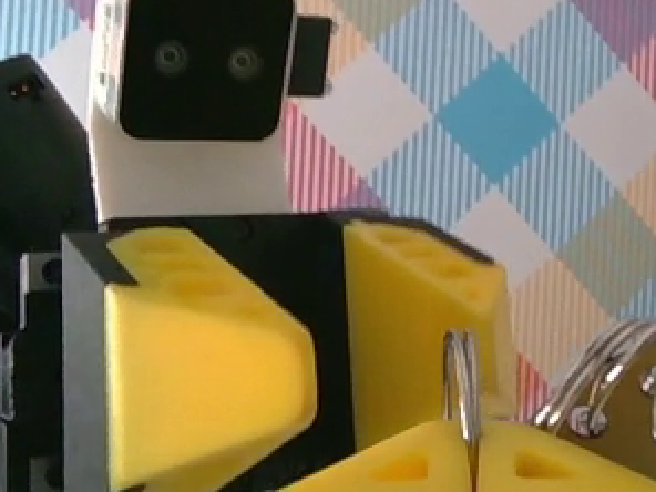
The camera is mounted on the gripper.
What's the range from the camera to the spot at pixel <320, 333> (metres)? Leave out the unit.
Answer:
0.223
What's the range from the camera to the spot at pixel <369, 7> (metres)? Leave out the unit.
Answer:
0.781
What's the range from the camera to the spot at pixel <244, 1> (metres)? Leave out the unit.
Answer:
0.216
What's the range from the camera to the spot at pixel <495, 238> (metres)? Leave out the unit.
Answer:
0.808
What's the range from the camera to the spot at pixel <652, 72> (metres)? Leave out the unit.
Answer:
0.803
What's the range from the camera to the spot at pixel <16, 351> (metres)? Leave out the unit.
Answer:
0.213
How far away from the viewer does the spot at pixel <54, 428> sit (metres)? Leave out the unit.
Answer:
0.216
